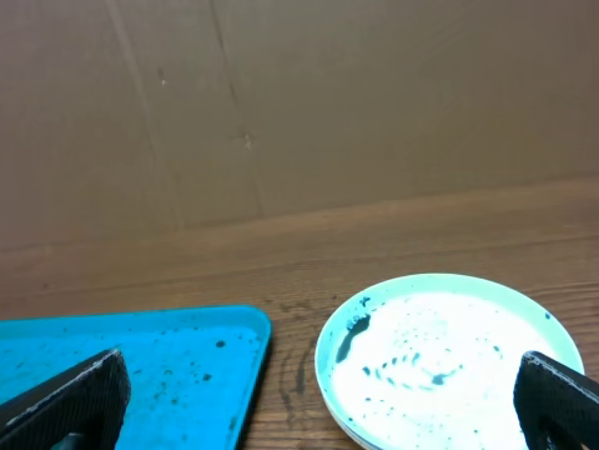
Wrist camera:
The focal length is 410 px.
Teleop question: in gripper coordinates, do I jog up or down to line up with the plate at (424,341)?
It's down.
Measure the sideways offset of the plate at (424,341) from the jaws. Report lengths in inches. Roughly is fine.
Something like 3 in to the right.
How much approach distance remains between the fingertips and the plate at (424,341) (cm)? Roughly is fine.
The plate at (424,341): 19 cm.
